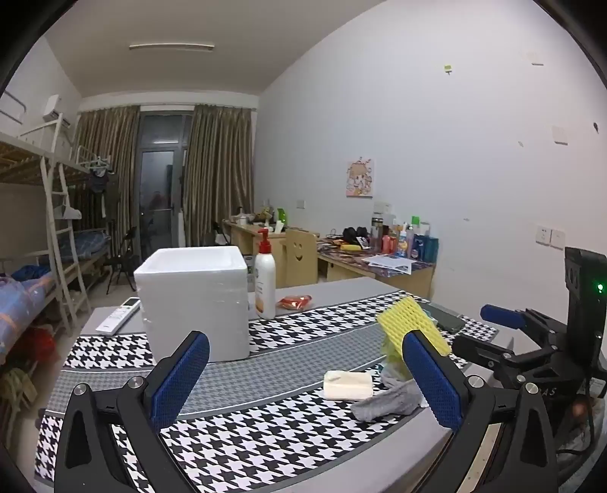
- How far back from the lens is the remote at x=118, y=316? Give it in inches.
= 15.4
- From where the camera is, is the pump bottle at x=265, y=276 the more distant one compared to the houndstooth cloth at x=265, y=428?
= yes
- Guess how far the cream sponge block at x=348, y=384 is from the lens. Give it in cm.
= 30.3
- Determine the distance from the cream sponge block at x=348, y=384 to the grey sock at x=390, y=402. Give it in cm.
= 7.6
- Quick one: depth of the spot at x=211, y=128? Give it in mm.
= 3222
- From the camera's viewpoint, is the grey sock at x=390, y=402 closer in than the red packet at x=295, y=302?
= yes
